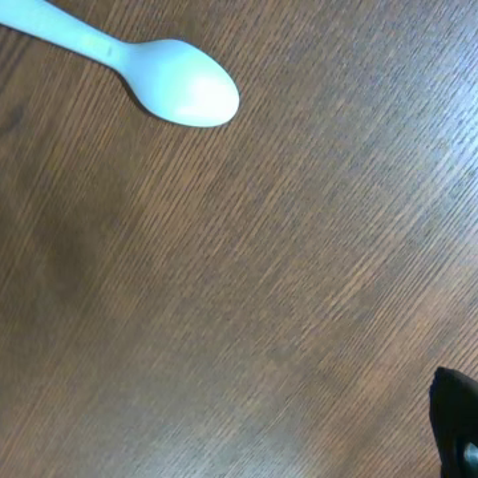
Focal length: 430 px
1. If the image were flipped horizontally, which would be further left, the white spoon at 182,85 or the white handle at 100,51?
The white spoon.
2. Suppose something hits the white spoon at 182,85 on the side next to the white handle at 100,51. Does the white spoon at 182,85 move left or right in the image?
Right.
